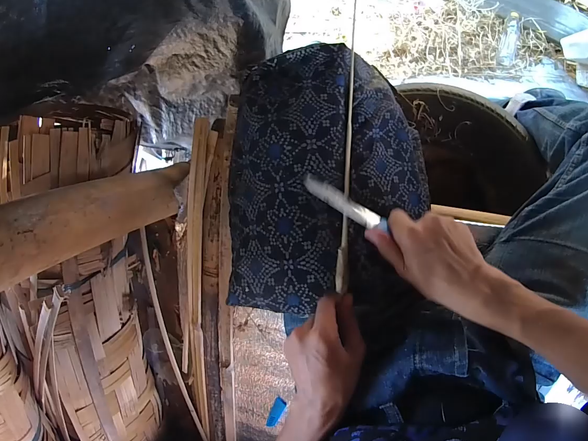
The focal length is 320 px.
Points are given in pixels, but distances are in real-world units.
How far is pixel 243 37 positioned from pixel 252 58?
0.175 ft

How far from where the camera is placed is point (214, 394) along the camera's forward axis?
2.031 feet

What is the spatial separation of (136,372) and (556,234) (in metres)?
0.748

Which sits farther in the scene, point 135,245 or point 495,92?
point 495,92

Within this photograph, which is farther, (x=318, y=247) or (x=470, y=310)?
(x=318, y=247)

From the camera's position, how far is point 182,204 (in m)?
0.498

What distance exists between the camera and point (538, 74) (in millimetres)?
745

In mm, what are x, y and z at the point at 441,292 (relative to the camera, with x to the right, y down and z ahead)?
(136, 69, 276)

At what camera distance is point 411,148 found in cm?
38.3

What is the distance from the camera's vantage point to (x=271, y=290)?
355 millimetres

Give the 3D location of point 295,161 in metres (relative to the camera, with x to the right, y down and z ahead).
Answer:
(0.001, -0.063, 0.346)

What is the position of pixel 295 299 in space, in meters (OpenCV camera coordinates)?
(0.000, 0.086, 0.348)

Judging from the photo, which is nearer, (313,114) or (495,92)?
(313,114)

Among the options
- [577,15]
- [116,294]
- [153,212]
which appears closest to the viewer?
[153,212]

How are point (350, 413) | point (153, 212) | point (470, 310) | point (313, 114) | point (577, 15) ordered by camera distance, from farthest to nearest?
1. point (577, 15)
2. point (153, 212)
3. point (313, 114)
4. point (350, 413)
5. point (470, 310)

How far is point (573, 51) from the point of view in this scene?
59.9 cm

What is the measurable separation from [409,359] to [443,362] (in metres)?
0.032

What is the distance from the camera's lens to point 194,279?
1.803 ft

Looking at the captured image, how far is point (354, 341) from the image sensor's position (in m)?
0.296

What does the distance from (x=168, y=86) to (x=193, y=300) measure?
486 mm

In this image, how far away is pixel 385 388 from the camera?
0.270m

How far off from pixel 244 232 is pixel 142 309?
0.458 meters

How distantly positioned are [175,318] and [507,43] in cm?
117.2
